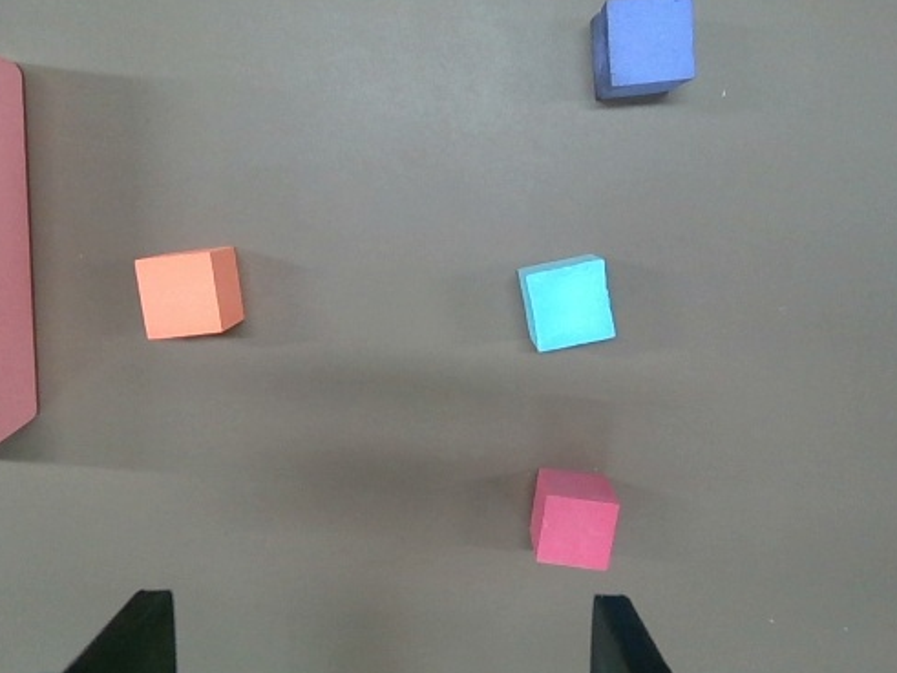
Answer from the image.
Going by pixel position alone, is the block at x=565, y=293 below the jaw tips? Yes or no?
no
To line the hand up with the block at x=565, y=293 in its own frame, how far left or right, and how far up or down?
right 0.109m / up 0.067m
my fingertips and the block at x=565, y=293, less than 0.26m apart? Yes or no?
no
